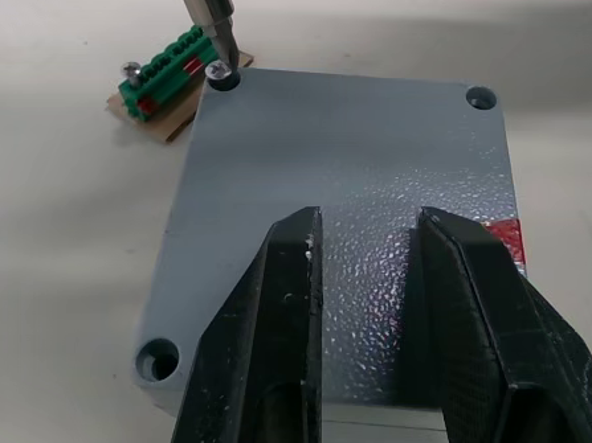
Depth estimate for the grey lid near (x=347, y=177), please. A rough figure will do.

11 cm.

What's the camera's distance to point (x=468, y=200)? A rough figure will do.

11 cm.

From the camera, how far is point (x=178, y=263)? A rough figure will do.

10 cm.

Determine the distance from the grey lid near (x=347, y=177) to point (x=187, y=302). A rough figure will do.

4 cm.

